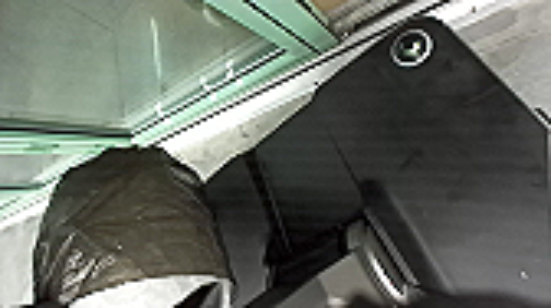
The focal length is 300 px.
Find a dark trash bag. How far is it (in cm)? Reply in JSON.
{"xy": [129, 231], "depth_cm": 38.6}
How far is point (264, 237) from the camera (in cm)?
57.2
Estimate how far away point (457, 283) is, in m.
0.364
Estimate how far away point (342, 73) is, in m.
0.484
